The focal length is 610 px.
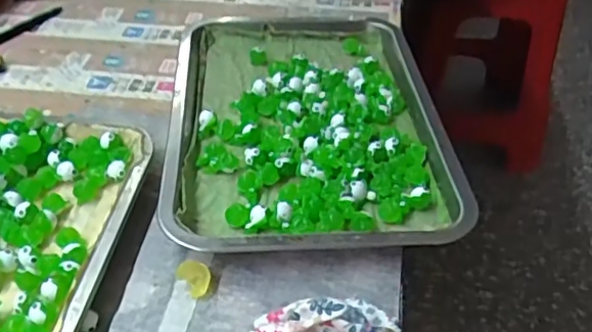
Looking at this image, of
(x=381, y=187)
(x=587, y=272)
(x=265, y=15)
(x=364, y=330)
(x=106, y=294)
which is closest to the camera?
(x=364, y=330)

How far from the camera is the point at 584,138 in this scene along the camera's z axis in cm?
138.8

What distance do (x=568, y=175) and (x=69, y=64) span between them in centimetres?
109.9

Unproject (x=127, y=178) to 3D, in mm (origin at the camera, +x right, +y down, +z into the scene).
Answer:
(-120, 9, 433)

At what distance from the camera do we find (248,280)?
0.39 meters

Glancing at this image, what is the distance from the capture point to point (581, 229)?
1.26 m

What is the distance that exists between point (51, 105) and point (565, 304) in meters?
1.00

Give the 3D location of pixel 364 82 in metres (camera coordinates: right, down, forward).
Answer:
(0.057, -0.070, 0.513)

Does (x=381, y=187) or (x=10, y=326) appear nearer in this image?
(x=10, y=326)

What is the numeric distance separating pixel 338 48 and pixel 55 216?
29.0 centimetres

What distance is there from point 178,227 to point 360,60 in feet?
0.82

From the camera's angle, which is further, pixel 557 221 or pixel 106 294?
pixel 557 221

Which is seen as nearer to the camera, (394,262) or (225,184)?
(394,262)

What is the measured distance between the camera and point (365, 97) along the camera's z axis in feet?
1.66

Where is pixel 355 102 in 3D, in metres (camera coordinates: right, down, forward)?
(0.048, -0.052, 0.501)

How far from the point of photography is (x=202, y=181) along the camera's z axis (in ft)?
1.47

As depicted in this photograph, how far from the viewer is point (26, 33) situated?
61.4 centimetres

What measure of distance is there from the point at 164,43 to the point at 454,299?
2.636 ft

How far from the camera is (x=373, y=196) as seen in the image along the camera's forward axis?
43.0 centimetres

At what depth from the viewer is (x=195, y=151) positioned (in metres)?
0.46

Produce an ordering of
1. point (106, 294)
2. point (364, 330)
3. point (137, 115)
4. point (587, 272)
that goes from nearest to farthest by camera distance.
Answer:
point (364, 330), point (106, 294), point (137, 115), point (587, 272)

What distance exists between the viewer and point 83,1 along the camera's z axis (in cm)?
65.2

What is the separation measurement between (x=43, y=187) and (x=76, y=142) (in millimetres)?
43
